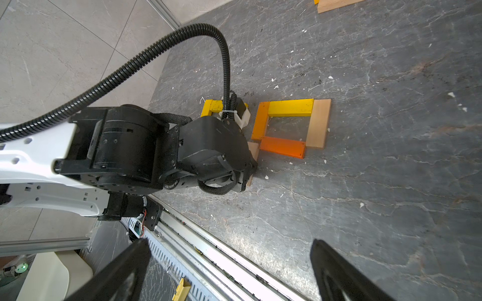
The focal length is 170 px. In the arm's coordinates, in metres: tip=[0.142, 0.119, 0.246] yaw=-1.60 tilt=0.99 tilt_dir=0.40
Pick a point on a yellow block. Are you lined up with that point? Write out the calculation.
Yellow block: pixel (297, 108)
Spot straight below the gripper: (309, 233)
Offset right in the image ≈ 0.014 m (measured parallel to the ground, though from here the point appears left of the landing spot)
Offset up in the image ≈ 0.217 m
Image right, in the arm's axes = (cos(yaw), sin(yaw)) = (cos(-1.60), sin(-1.60)) = (-0.029, -1.000)
Image up, in the arm's axes = (-sin(yaw), cos(yaw)) = (1.000, -0.029)
Move = offset right × image right + offset up × image up = 0.014 × (-0.029, -1.000) + 0.217 × (1.000, -0.029) = (0.217, -0.020) m
Goal = tip + move = (0.142, 0.119) + (0.217, -0.020) = (0.359, 0.099) m
Length of the move = √(0.217² + (-0.020)²) = 0.218 m
Lined up (within 0.02 m)? 0.218 ≥ 0.02, so no
